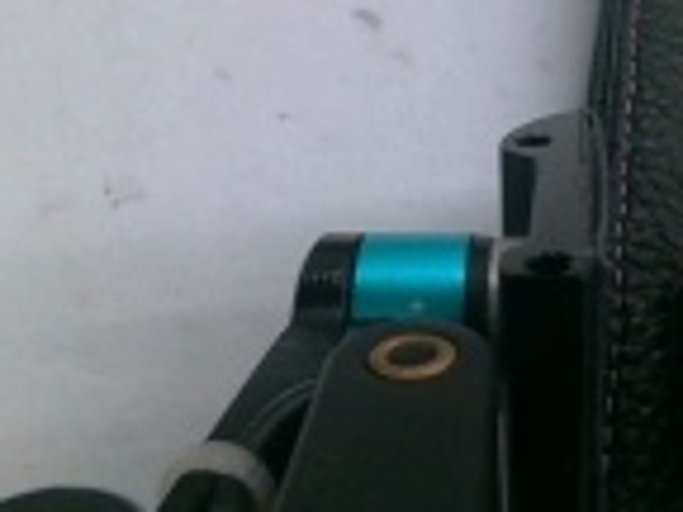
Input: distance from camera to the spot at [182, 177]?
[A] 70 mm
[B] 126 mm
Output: B
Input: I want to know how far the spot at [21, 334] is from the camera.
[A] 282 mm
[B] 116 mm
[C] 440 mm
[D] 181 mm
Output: B
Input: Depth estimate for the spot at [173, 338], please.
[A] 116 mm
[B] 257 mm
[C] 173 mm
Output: A
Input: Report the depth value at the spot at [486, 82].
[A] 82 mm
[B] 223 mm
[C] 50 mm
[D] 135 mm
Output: D
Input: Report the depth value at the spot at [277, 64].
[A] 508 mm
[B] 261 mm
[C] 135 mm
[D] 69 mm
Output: C
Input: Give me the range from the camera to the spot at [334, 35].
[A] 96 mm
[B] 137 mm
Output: B
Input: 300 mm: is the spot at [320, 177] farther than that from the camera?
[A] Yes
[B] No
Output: B
